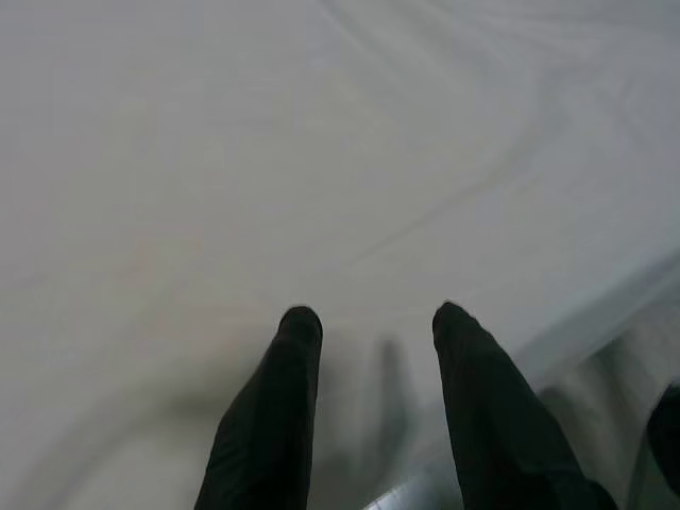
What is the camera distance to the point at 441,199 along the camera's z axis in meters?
0.20

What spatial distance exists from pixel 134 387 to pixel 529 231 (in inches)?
7.21

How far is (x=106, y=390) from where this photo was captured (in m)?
0.16

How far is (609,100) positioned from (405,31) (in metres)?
0.12

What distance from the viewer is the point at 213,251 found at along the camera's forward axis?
18.7 cm

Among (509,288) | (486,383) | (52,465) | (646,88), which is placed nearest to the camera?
(486,383)

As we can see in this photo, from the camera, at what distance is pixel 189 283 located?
0.18m

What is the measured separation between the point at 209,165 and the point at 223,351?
8.9cm

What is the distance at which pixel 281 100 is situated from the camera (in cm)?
22.2

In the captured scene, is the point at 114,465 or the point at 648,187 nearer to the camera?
the point at 114,465

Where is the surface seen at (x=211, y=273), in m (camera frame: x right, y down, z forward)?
(-0.057, 0.007, 0.183)

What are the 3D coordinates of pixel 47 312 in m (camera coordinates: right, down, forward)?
(-0.120, 0.023, 0.173)

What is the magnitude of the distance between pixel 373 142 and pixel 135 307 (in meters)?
0.13

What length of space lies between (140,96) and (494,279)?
196 mm

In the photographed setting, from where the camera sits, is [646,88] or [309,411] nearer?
[309,411]

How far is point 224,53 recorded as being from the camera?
23.2cm

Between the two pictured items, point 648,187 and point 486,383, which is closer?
point 486,383

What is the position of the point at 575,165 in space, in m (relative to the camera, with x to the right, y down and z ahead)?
(0.118, -0.047, 0.218)

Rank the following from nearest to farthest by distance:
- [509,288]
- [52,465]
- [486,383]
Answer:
[486,383] → [52,465] → [509,288]

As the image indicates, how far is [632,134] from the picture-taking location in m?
0.23

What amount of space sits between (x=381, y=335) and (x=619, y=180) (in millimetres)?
148

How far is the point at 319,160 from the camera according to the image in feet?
0.69

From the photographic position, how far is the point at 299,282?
185 mm
